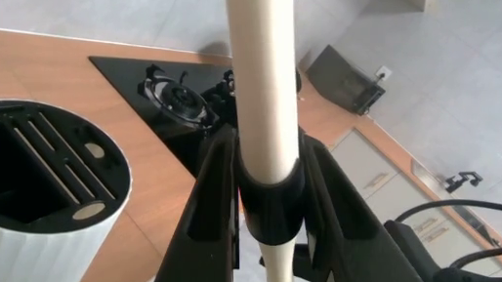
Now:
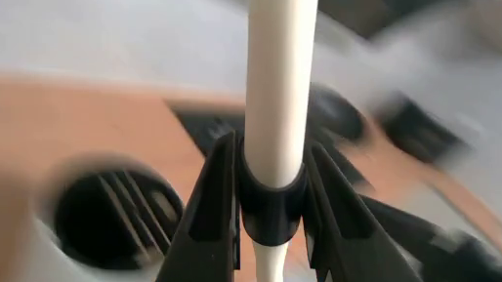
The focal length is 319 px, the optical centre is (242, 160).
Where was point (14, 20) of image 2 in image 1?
out of view
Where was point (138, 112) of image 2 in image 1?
[44, 63]
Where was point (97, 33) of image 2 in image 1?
out of view
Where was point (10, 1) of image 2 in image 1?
out of view
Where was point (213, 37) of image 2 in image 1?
out of view
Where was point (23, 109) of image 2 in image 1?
out of view
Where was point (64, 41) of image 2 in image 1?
out of view
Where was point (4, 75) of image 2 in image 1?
out of view
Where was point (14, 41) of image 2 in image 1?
out of view
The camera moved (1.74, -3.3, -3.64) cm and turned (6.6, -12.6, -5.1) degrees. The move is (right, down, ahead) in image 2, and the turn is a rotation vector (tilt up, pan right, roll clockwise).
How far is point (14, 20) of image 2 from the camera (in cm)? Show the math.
In image 1: out of view, so can't triangulate
Depth by eye ≈ 58.7 cm
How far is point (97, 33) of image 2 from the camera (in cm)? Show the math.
In image 1: out of view, so can't triangulate
Depth by eye ≈ 70.0 cm
